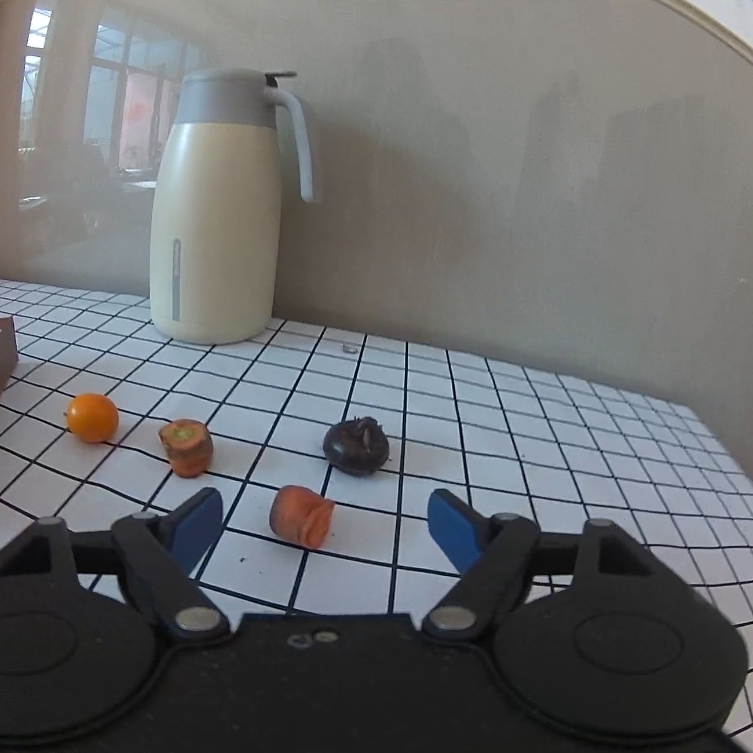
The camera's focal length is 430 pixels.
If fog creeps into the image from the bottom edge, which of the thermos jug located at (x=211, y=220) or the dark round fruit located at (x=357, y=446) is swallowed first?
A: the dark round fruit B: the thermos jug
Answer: A: the dark round fruit
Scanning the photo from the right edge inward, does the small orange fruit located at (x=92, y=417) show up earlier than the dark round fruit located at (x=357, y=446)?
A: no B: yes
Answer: A: no
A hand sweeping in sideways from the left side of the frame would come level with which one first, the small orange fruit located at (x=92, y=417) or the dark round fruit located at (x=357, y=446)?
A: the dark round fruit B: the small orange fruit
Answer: B: the small orange fruit
